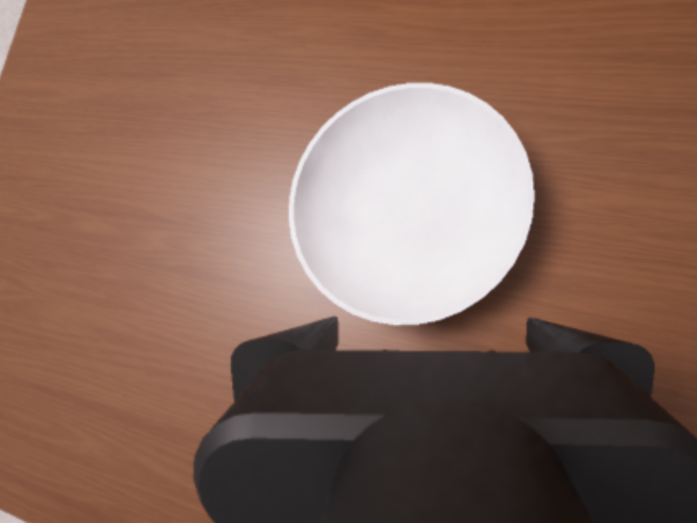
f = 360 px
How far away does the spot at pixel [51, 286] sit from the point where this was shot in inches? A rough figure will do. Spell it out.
fifteen inches
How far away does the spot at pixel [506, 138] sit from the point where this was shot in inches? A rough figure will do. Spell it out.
eight inches
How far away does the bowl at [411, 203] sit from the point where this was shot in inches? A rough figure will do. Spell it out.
ten inches
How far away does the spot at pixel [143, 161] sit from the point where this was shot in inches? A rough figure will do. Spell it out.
fourteen inches
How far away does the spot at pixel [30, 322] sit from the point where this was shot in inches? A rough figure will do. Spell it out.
fifteen inches
